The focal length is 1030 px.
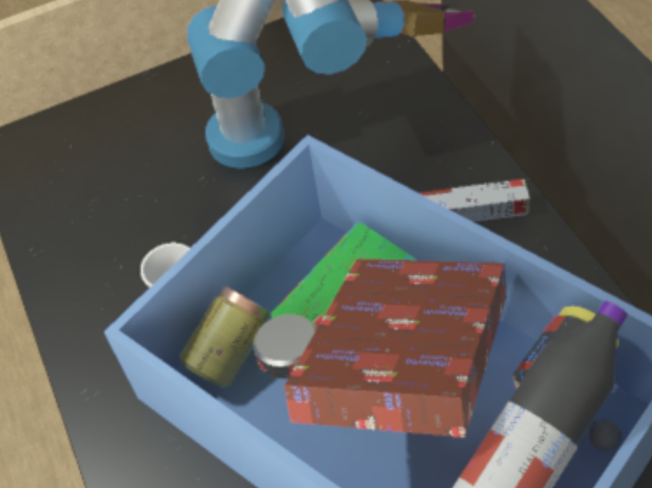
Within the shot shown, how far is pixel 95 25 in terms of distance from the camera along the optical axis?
1711 millimetres

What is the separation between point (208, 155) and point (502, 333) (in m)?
0.578

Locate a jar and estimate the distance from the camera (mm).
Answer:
(224, 337), 1353 mm

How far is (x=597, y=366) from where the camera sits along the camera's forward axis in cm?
109.7

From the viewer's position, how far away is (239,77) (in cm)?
151.4

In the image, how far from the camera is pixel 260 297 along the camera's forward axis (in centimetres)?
149.6

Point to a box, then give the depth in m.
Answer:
(401, 347), 1.165 m

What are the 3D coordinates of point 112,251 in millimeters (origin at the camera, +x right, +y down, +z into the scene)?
(-328, 12, 1580)

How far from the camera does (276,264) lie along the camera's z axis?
1.526 meters

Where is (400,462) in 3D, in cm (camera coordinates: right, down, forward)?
(9.5, 28.0, 131.6)

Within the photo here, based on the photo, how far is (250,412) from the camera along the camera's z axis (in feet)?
4.540

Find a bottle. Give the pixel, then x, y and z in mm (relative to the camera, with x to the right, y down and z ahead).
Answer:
(534, 440), at (220, 207, 1083)

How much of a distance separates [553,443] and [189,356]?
19.96 inches

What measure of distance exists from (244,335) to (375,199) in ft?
0.859

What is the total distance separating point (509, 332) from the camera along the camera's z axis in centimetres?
141.5

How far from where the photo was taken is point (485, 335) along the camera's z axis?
3.902ft

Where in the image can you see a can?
(283, 344)

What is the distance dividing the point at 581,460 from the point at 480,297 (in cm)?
25.4
